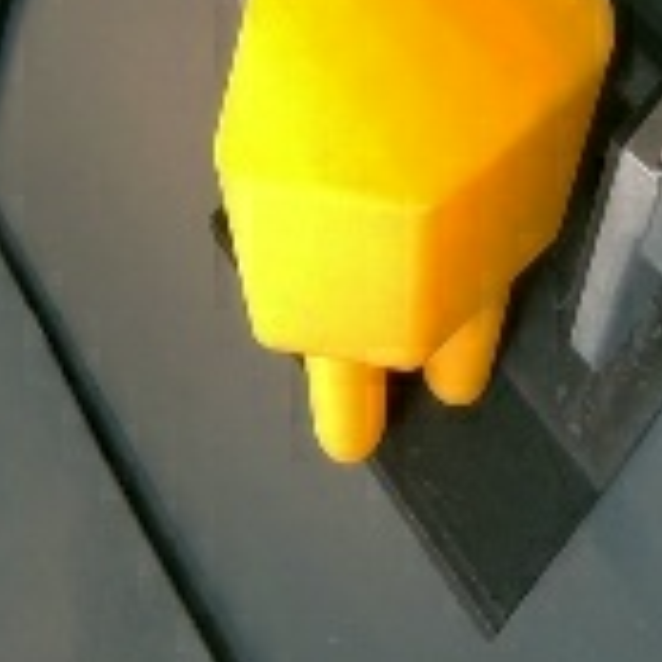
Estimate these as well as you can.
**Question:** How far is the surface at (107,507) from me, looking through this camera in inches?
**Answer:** 12.4

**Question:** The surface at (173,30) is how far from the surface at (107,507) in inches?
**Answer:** 5.7

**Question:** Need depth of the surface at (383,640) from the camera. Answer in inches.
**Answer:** 9.9

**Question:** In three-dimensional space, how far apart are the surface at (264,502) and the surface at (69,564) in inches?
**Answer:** 3.5

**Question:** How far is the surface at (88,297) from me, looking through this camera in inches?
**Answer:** 13.0

